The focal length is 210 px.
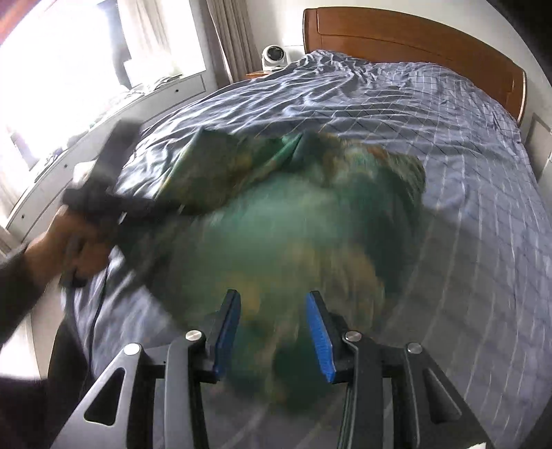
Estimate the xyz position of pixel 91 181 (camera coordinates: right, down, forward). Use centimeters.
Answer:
(-18.2, -5.8, 15.3)

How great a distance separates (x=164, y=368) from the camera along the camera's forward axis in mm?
63

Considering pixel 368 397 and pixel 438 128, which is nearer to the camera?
pixel 368 397

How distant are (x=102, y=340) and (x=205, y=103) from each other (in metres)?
0.833

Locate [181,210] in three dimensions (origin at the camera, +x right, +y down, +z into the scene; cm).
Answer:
(-10.5, -3.2, 23.5)

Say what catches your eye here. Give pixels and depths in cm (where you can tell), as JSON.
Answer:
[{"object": "small white fan", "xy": [274, 57], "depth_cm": 149.2}, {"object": "garment", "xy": [276, 228]}, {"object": "wooden headboard", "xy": [414, 38]}]

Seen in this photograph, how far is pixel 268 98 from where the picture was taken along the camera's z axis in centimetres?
68.0

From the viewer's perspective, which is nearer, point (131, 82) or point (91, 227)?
point (91, 227)

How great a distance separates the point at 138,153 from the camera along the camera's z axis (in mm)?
513

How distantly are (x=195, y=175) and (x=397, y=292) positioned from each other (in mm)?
272

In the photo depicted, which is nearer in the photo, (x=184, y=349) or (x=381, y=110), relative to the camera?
(x=184, y=349)

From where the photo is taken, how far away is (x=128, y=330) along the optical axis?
19.4 centimetres

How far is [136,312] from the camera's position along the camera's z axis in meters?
0.207

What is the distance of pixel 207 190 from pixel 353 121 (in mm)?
451

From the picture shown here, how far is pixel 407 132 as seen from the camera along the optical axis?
459 mm

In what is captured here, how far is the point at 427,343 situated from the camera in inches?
6.01

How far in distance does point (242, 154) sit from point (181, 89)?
6.889 feet

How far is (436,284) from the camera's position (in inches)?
7.50
